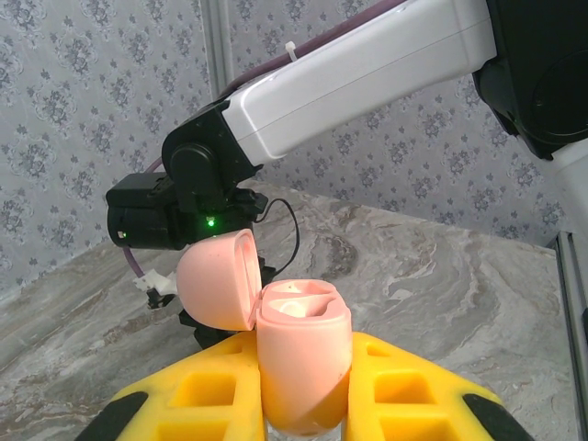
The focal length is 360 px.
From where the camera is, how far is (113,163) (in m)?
0.66

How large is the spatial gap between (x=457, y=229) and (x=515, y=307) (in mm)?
199

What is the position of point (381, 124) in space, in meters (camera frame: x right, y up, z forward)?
(0.184, 0.198, 0.740)

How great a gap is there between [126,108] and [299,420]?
702 millimetres

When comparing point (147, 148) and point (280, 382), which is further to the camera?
point (147, 148)

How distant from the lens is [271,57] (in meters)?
0.78

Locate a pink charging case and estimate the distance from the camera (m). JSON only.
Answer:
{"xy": [304, 386], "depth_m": 0.069}

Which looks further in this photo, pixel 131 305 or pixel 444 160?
pixel 444 160

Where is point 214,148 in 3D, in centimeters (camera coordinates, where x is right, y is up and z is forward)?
(-5.5, 5.2, 25.7)

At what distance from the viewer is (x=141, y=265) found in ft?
1.90

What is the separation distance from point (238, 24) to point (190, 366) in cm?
84.6

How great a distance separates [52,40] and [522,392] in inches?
29.82

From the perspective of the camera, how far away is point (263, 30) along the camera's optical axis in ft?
2.50

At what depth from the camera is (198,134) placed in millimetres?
253

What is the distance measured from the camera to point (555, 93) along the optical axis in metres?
0.20

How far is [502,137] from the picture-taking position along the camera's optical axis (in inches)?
25.09

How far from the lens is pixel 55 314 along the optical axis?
487mm
